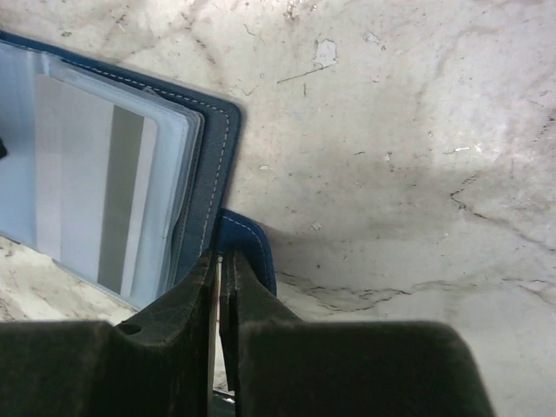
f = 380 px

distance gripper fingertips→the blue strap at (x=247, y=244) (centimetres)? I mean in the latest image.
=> 1.1
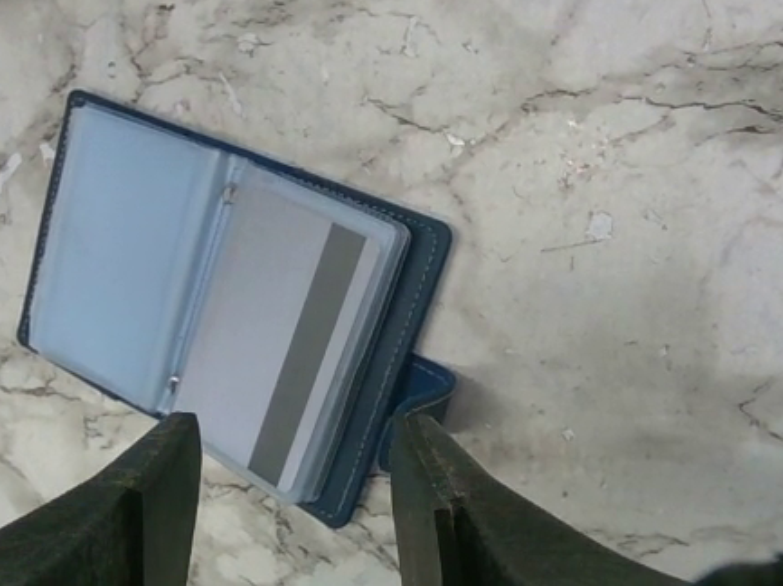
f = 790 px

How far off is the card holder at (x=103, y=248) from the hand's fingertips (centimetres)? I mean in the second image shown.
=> 16.1
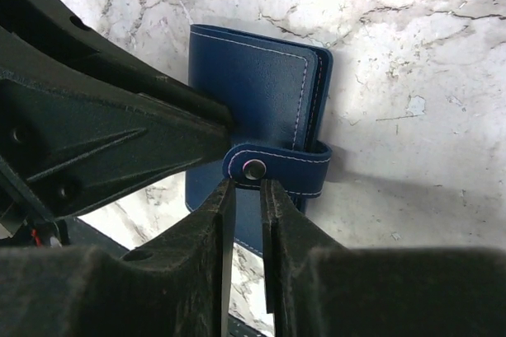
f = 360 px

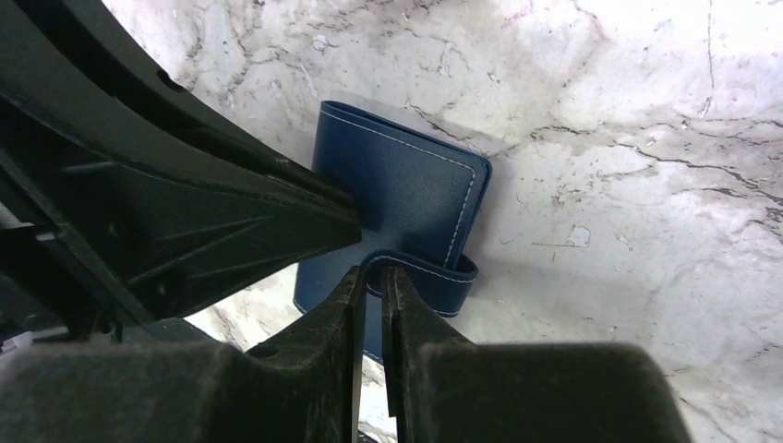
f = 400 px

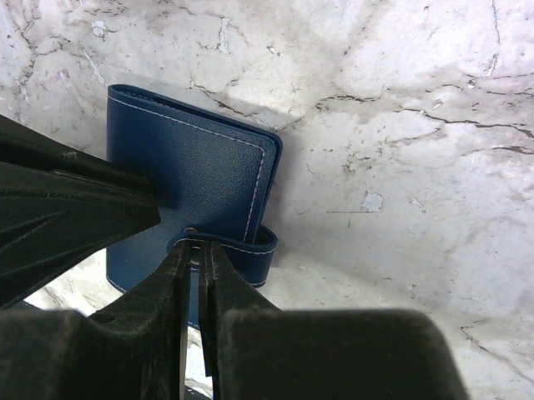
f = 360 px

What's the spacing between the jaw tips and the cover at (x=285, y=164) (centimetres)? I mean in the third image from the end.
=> 1.7
